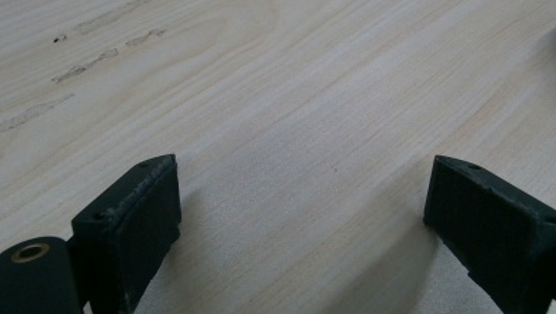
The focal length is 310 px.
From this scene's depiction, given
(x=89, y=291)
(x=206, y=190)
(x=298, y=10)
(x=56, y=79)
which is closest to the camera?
(x=89, y=291)

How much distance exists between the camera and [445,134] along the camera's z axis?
0.397 ft

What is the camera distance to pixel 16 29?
14.8 cm

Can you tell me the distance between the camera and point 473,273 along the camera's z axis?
0.247ft

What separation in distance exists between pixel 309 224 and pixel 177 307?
0.158ft

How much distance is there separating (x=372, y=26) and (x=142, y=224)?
0.135 m

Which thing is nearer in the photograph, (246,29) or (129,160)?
(129,160)

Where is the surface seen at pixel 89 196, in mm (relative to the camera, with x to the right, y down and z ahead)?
(-67, 14, 109)

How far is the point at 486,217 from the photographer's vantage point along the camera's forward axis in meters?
0.071

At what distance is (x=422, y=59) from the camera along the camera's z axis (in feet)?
0.455

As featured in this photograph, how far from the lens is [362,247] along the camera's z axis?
0.334ft

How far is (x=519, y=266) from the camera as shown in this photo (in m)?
0.063

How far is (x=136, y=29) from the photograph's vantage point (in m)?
0.148

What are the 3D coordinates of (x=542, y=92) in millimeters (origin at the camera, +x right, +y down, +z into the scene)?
(112, -28, 131)

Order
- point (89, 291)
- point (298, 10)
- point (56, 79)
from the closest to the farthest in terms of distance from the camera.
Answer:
point (89, 291) < point (56, 79) < point (298, 10)

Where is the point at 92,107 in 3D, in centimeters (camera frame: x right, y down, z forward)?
(-7.7, -2.0, 12.6)

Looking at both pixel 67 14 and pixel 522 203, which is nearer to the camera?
pixel 522 203

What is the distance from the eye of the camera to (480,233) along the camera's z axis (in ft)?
0.239

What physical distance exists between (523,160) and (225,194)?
0.112 meters

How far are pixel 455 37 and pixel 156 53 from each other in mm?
140

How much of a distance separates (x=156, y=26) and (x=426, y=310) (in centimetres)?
16.1

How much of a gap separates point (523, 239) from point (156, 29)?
0.158 meters

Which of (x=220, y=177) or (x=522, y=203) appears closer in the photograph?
(x=522, y=203)
